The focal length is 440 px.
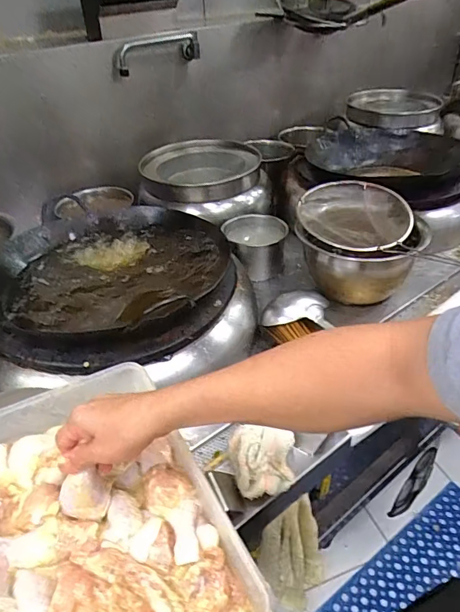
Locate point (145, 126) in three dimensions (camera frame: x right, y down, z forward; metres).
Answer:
(-0.249, -0.534, 1.314)

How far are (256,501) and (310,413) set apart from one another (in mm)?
219

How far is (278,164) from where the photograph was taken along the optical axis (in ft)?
4.220

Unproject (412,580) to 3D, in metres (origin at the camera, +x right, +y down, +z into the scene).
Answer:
(0.489, 0.737, 1.190)

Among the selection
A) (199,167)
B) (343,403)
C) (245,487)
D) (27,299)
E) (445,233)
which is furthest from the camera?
(199,167)

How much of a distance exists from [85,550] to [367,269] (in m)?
0.654

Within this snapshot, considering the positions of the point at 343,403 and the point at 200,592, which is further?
the point at 200,592

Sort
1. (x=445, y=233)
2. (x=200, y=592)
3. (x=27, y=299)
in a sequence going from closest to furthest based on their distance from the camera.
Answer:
(x=200, y=592)
(x=27, y=299)
(x=445, y=233)

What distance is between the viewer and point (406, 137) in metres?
1.321

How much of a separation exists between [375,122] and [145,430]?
1389 mm

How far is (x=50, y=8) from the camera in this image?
48.79 inches

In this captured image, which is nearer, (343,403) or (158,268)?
(343,403)

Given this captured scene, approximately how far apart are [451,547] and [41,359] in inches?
48.54

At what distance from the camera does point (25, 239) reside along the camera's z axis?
891 millimetres

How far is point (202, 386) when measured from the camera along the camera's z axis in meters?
0.405

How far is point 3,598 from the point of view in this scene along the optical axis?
0.407m

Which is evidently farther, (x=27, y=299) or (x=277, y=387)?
(x=27, y=299)

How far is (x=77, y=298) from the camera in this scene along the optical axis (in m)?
0.771

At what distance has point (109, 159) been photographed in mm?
1393

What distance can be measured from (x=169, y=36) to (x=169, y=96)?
0.490ft

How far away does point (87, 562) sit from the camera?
0.429 metres

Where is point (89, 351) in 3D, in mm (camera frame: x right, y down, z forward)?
(-214, 70, 676)

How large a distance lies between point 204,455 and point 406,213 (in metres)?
0.664
